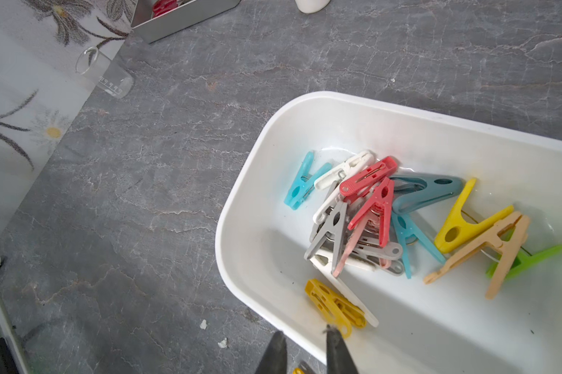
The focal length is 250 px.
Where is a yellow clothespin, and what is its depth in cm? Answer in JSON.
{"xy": [334, 305], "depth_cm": 19.4}
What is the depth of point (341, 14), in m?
0.305
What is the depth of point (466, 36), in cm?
24.1
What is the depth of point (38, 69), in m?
0.441
